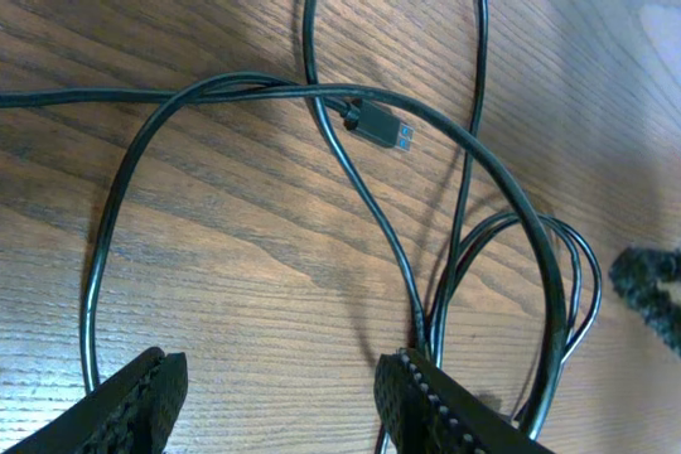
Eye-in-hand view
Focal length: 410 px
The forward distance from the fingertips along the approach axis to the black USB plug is 11.5 centimetres.
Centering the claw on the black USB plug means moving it 4.1 centimetres to the right and 3.4 centimetres up.
